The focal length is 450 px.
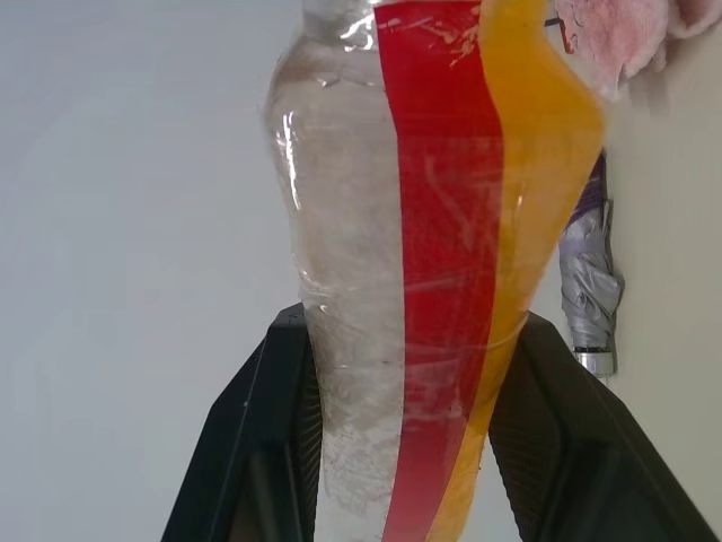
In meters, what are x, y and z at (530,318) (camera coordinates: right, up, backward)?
(0.029, -0.008, -0.075)

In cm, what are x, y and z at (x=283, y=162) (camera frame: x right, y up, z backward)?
(-1.1, 1.6, -6.5)

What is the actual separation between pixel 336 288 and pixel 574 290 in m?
0.43

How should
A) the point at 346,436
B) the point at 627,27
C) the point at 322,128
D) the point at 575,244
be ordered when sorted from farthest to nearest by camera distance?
the point at 575,244 → the point at 627,27 → the point at 346,436 → the point at 322,128

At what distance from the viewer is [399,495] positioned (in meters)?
0.09

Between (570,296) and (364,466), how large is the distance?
0.42 m

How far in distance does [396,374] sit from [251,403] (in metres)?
0.02

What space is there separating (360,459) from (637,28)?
377 millimetres

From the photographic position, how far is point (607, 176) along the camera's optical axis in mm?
450

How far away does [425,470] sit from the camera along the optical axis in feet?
0.28

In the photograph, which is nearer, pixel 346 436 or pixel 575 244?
pixel 346 436

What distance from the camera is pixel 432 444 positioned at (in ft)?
0.26

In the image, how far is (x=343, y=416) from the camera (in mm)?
80

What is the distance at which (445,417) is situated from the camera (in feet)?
0.25

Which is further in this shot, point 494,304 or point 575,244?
point 575,244

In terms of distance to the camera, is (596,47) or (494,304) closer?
(494,304)

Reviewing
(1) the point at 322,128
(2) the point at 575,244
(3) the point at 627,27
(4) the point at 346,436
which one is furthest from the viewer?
(2) the point at 575,244

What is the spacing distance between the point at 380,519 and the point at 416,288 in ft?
0.20

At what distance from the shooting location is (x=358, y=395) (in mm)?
76

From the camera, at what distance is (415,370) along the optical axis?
7.0 centimetres

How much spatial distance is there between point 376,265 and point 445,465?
45 millimetres

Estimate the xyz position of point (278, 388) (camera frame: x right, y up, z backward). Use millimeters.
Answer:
(-12, -17, -65)

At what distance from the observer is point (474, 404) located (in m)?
0.07
